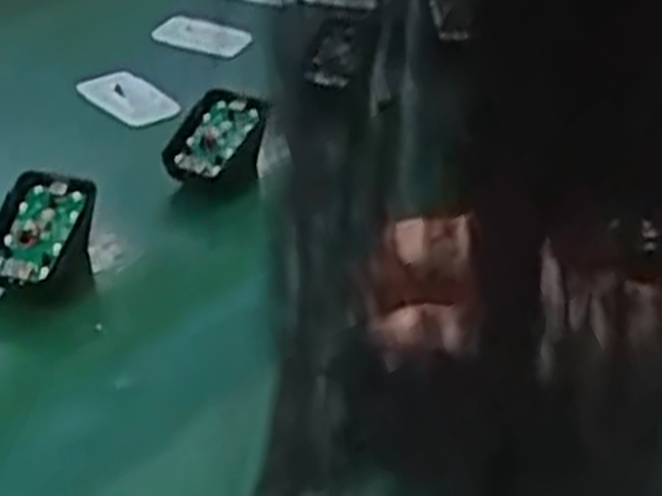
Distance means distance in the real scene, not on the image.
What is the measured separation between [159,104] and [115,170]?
0.496 ft

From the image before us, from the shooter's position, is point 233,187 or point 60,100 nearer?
point 233,187

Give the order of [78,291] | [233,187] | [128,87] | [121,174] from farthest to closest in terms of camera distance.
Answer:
[121,174] → [128,87] → [233,187] → [78,291]

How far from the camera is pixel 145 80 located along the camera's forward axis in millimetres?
735

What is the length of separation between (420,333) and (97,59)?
0.613 metres

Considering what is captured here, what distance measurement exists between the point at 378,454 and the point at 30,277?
7.47 inches

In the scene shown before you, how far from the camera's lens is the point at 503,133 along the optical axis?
0.779 meters

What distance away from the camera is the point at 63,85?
3.039 feet

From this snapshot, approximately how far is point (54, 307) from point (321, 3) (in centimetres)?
43.1

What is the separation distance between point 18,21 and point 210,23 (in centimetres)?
19.3

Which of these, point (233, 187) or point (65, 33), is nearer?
point (233, 187)

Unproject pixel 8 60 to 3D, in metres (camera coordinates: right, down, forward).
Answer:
(-0.277, -0.161, 0.910)

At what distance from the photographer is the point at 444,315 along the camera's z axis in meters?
0.478

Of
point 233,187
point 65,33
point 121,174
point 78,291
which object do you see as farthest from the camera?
point 65,33

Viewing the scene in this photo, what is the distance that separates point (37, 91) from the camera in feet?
2.920

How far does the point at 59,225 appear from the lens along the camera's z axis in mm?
546

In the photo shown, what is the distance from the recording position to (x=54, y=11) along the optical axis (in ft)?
3.079

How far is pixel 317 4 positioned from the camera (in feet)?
2.835

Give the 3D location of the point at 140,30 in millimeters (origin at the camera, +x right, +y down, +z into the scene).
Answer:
(-183, -210, 1030)

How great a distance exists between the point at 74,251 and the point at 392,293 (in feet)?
0.562

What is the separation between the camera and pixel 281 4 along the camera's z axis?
86.7 cm

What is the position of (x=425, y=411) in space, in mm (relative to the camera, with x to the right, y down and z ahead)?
(41, 71, 481)

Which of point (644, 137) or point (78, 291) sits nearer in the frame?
point (78, 291)
